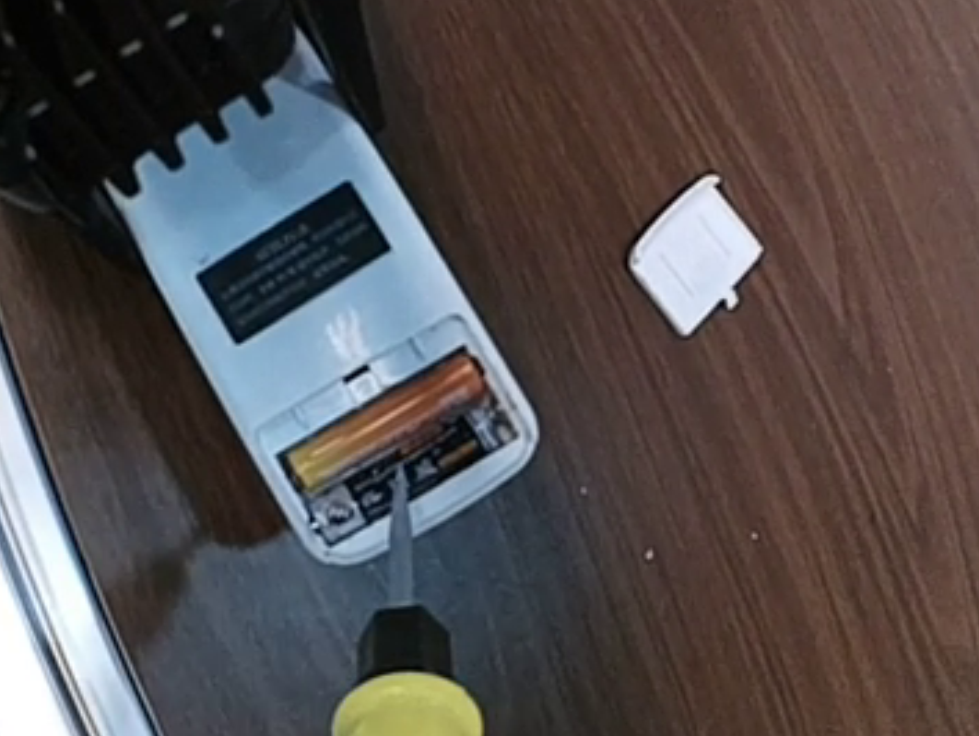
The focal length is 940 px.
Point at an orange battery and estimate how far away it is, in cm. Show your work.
Position in the image: (405, 413)
Endpoints: (295, 475), (482, 373)
Apparent size = sqrt((482 - 295)**2 + (475 - 373)**2) = 213 px
Actual size ~ 4.3 cm
Distance = focal length * actual size / apparent size = 940 * 4.3 / 213 = 19.0 cm
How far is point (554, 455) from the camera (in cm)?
27.7
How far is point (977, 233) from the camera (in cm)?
35.8
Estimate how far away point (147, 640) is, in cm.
23.4
